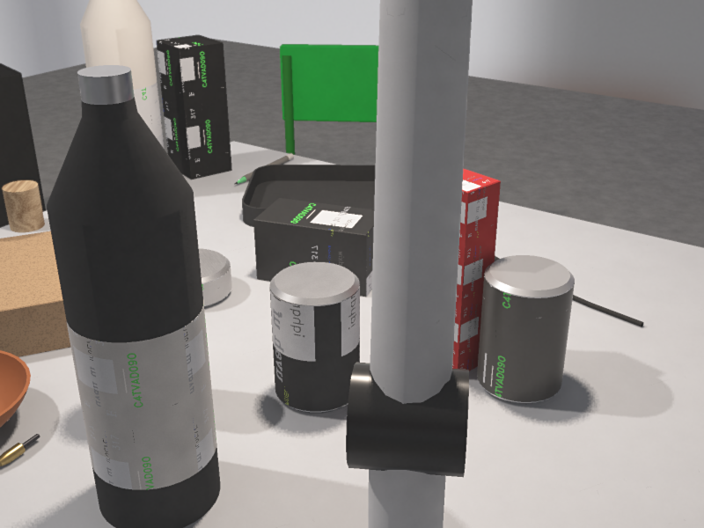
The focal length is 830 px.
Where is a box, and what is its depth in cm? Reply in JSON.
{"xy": [195, 105], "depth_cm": 118.0}
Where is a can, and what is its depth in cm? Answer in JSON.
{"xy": [524, 328], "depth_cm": 67.8}
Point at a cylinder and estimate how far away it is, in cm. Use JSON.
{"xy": [23, 206], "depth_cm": 103.4}
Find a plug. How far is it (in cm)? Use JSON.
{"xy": [16, 451], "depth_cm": 64.8}
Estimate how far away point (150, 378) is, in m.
0.524
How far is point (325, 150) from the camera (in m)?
4.246
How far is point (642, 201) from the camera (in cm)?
360.6
